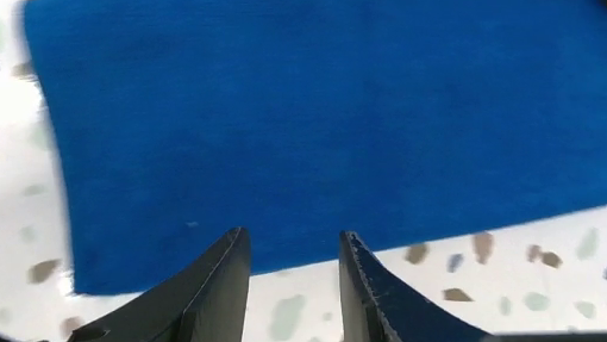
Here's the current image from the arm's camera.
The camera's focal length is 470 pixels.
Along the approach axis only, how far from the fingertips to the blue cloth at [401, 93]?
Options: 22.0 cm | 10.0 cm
10.0 cm
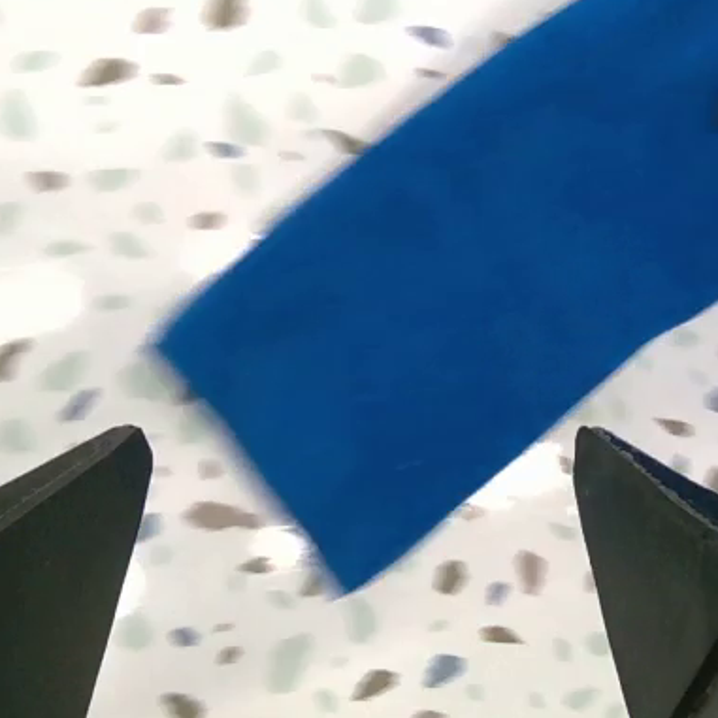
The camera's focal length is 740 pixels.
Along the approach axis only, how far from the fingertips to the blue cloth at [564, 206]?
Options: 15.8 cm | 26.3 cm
15.8 cm
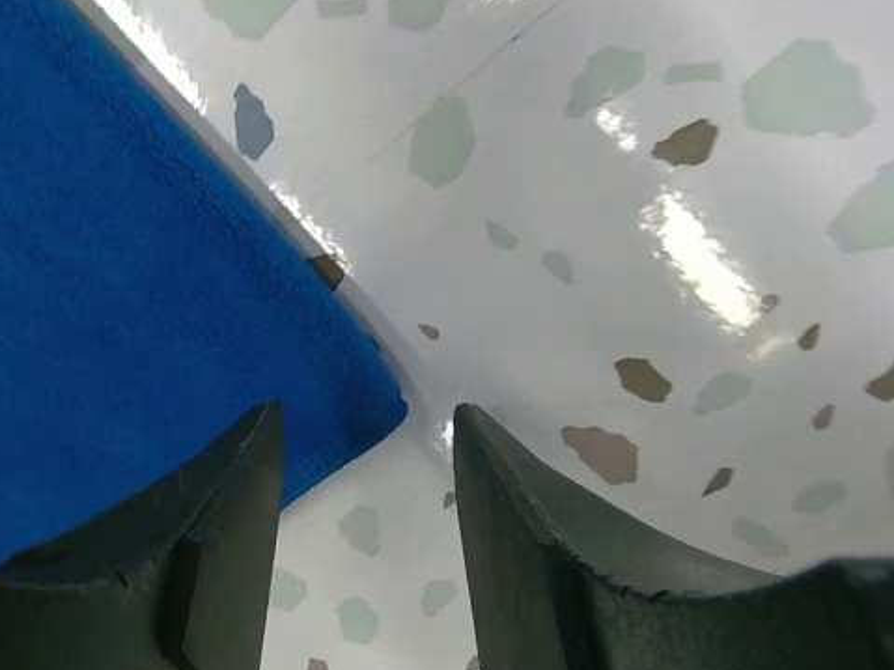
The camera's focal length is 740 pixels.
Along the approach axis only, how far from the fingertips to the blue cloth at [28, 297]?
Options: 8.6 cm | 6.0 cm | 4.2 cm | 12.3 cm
4.2 cm
